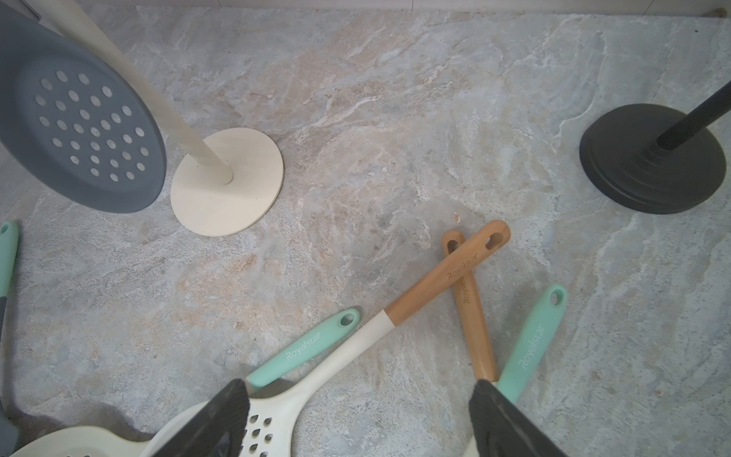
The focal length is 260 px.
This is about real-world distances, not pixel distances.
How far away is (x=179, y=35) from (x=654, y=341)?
0.709m

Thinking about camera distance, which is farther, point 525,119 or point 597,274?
point 525,119

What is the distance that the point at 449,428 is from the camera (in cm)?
21.3

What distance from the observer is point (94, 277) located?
29.0cm

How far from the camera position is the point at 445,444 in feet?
0.684

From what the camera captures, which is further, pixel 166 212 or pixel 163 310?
pixel 166 212

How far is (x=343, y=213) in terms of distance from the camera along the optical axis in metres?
0.293

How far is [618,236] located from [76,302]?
0.572m

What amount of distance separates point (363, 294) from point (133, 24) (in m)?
0.607

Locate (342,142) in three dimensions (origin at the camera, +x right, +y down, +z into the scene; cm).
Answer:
(-2.9, -9.8, 32.9)

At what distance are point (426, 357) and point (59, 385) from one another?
0.369 m

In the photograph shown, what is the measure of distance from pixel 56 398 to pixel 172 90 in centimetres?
38.2

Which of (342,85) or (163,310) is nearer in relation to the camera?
(163,310)

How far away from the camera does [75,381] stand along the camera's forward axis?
0.249 m

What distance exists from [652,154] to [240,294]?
1.402 ft

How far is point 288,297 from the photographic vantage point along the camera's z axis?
0.864 feet

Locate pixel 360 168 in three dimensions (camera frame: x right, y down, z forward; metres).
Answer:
(-0.007, -0.065, 0.312)

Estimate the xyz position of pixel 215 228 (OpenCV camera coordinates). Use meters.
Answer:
(-0.174, 0.001, 0.298)

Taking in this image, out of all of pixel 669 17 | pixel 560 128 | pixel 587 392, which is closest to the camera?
pixel 587 392

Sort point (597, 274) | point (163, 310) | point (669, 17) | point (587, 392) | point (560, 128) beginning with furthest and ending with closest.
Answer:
1. point (669, 17)
2. point (560, 128)
3. point (163, 310)
4. point (597, 274)
5. point (587, 392)

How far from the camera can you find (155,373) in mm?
245

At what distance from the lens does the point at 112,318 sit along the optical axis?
0.270 m

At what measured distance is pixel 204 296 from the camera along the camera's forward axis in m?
0.271
